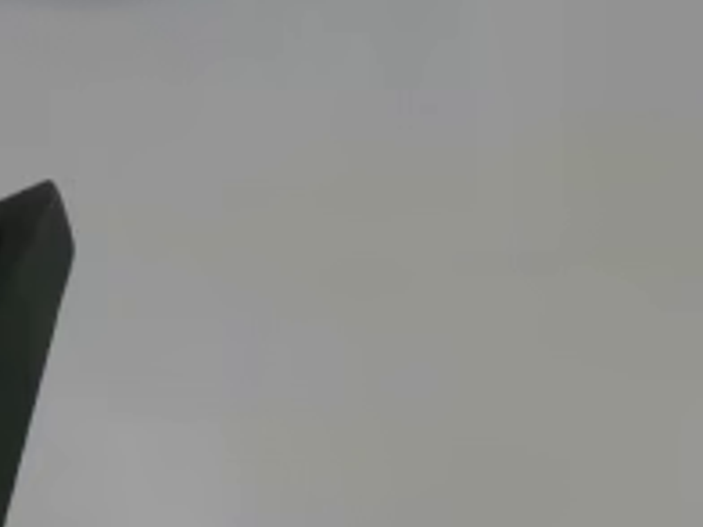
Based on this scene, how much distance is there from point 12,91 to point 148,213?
0.09 meters

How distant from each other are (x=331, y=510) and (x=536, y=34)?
0.688 ft

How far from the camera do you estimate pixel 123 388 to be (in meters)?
0.31

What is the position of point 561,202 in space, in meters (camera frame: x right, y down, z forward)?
(0.063, -0.018, 0.344)

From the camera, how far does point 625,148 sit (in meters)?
0.36

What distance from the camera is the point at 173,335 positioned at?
0.32 metres

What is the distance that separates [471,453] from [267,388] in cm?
5.7

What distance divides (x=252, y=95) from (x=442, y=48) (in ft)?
0.23

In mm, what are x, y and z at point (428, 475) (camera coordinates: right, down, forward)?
(19, 51, 277)

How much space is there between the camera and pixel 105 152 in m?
0.38

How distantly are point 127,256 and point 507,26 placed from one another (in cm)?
16.5

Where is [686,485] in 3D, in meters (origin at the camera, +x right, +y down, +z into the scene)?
(0.079, 0.052, 0.268)

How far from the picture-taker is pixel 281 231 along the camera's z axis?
345 millimetres

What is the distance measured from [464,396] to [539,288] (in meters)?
0.04

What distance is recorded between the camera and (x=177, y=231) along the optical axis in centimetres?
34.9

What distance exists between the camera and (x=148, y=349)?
0.32m

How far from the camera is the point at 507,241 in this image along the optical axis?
334 millimetres

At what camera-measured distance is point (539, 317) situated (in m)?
0.31
